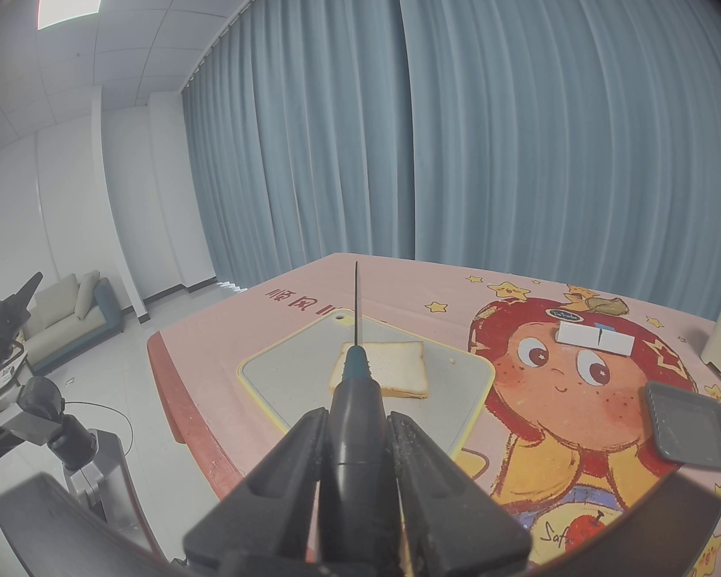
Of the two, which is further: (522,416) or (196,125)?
(196,125)

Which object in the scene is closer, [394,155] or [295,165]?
[394,155]

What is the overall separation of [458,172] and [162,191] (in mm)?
3413

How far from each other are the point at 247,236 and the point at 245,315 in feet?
6.514

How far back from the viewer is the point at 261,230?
191.1 cm

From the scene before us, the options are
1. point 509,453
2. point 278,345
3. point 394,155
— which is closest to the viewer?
point 509,453

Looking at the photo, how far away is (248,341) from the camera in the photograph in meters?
0.323

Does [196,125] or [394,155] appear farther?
[196,125]

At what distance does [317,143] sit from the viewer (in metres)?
1.247

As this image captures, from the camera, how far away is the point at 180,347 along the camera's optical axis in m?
0.315

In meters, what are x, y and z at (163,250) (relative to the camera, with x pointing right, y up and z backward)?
(-2.764, 0.560, -2.588)

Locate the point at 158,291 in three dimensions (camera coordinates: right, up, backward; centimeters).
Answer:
(-292.1, -2.2, -263.4)

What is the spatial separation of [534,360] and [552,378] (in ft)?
0.108

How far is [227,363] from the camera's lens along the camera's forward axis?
0.901ft

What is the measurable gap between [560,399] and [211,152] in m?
3.020

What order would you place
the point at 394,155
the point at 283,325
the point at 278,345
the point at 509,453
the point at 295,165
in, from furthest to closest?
the point at 295,165
the point at 394,155
the point at 283,325
the point at 278,345
the point at 509,453

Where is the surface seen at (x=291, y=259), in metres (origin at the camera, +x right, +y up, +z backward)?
(-0.558, 0.235, -1.809)

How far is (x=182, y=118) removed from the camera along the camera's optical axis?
2.165 meters

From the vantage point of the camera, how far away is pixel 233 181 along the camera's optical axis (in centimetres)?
190.1

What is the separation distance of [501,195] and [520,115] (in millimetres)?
336

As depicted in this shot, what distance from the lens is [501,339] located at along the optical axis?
0.893 ft

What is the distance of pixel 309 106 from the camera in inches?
44.56

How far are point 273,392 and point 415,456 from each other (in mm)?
206
